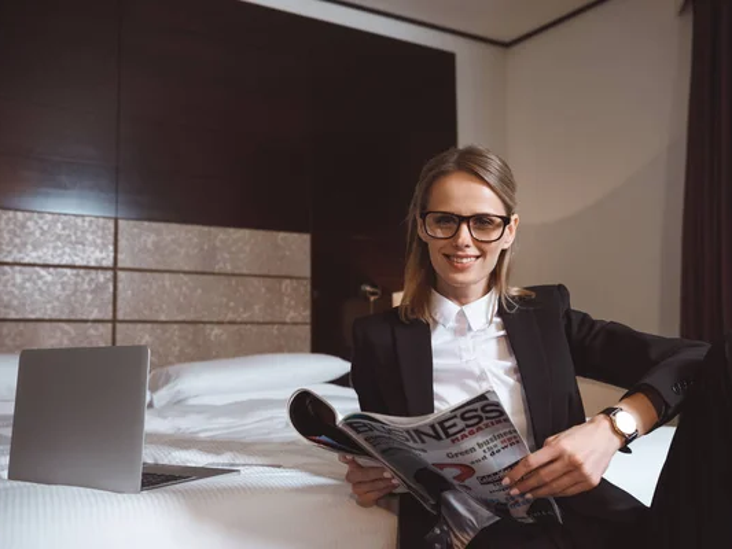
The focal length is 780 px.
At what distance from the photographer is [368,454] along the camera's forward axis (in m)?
1.14

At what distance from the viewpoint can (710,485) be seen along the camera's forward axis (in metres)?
1.08

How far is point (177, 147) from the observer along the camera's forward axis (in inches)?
138

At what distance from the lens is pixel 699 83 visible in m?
3.43

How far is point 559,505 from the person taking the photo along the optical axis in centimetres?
122

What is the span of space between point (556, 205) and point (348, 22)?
1.51 m

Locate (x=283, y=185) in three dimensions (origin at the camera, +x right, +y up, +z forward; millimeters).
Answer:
(-396, 426, 3767)

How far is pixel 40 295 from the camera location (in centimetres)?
314

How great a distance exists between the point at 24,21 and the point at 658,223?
295cm

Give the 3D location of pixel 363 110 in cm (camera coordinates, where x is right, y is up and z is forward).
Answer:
(-1, 86, 409)

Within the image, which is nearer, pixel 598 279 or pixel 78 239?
pixel 78 239

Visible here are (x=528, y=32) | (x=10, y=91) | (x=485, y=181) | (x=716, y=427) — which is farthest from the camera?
(x=528, y=32)

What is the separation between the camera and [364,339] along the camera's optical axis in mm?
1381

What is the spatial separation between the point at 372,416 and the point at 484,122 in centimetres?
379

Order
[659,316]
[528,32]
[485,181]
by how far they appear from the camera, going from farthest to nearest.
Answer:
[528,32]
[659,316]
[485,181]

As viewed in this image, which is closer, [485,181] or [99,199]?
[485,181]

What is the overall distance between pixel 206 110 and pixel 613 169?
2042 millimetres

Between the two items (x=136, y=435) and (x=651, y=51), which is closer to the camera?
(x=136, y=435)

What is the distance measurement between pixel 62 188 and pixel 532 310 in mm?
2435

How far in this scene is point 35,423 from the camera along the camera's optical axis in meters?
1.32

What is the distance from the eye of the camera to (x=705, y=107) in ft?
11.1

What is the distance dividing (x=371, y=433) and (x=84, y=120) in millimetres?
2691

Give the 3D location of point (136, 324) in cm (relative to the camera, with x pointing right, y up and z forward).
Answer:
(-97, -21, 333)
